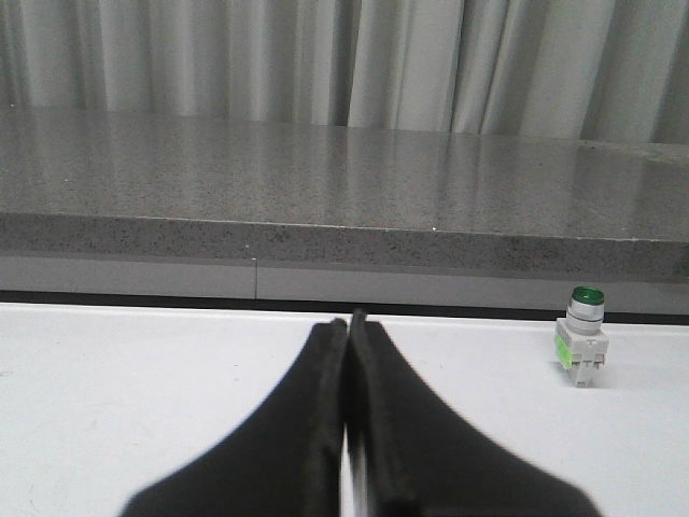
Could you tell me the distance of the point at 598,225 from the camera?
1.798ft

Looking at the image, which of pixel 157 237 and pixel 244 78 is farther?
pixel 244 78

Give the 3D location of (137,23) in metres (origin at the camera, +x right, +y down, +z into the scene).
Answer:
(-0.402, -0.408, 1.028)

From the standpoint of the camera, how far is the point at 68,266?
1.746 ft

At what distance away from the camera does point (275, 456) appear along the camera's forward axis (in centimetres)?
6.8

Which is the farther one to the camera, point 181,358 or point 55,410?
point 181,358

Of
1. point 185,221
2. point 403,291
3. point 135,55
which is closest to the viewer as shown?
point 185,221

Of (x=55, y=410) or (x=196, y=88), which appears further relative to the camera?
(x=196, y=88)

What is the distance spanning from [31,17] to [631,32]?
1172 millimetres

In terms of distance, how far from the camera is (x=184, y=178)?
0.651 m

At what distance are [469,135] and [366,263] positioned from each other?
0.598 metres

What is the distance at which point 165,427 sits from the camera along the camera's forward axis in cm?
38.6

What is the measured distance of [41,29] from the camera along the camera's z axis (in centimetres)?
101.7

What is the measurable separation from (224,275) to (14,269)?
208 millimetres

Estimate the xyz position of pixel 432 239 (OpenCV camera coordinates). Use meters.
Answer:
(0.086, 0.005, 0.520)

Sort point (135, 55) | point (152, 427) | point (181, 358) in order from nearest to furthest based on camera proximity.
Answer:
point (152, 427) < point (181, 358) < point (135, 55)

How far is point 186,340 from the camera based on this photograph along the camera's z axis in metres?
0.492

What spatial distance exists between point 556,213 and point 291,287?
29.9 cm

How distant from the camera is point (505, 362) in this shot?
1.583 ft

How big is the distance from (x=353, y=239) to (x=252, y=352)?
14.4 cm

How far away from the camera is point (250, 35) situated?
3.322ft

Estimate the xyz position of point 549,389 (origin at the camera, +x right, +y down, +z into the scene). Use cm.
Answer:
(17.2, 13.1, 44.9)

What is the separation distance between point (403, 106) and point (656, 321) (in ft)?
2.094
